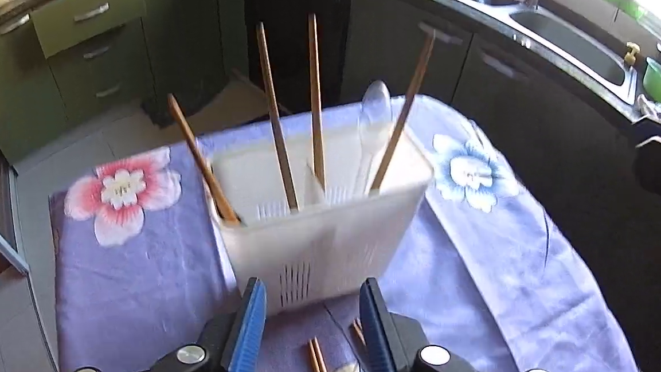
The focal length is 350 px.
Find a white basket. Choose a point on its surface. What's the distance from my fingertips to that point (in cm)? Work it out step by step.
Where the fingertips would meet: pixel (311, 295), depth ≈ 13.1 cm
White basket: pixel (309, 255), depth ≈ 24.1 cm
Ahead = object depth - fingertip depth = 24.1 - 13.1 = 11.0 cm
Right of the fingertips ≈ -0.1 cm
Down from the fingertips ≈ 0.1 cm
Straight-line distance = √(ahead² + right² + down²) = √(11.0² + (-0.1)² + 0.1²) = 11.0 cm
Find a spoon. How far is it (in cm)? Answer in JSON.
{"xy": [376, 118], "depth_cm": 24.7}
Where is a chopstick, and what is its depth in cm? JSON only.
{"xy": [290, 196], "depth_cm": 25.6}
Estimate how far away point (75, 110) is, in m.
1.387
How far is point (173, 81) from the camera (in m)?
1.690
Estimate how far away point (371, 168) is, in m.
0.266
